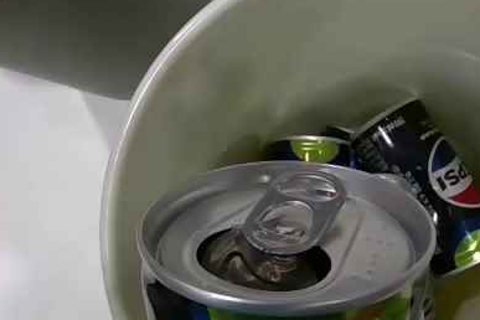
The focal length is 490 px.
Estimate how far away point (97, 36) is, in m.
0.29
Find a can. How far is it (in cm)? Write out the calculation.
Pixel: (465, 225)
Opposite edges: (379, 116), (479, 262)
Apparent size = √((479 − 379)² + (262 − 116)²) = 177 px
Real size ≈ 10.3 cm
Depth = focal length × real size ÷ apparent size = 490 × 10.3 ÷ 177 = 28.5 cm
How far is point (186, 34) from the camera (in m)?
0.19
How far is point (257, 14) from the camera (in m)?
0.20
